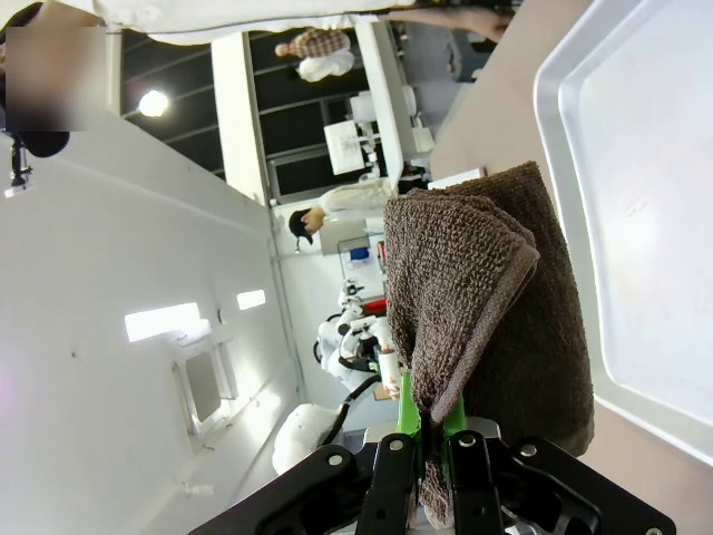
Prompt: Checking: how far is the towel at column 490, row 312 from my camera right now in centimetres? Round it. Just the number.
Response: 11

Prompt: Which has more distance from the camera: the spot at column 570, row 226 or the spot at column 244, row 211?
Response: spot at column 244, row 211

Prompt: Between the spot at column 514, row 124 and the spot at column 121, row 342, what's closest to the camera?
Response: spot at column 514, row 124

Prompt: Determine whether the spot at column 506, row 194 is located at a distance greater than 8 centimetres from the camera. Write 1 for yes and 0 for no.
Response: 1

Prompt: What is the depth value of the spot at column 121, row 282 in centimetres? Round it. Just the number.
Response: 238

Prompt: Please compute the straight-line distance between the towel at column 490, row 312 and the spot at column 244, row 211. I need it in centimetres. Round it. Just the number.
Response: 531

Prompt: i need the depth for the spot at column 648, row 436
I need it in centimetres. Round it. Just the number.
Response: 30

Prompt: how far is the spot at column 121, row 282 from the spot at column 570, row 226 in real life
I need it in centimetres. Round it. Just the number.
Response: 264

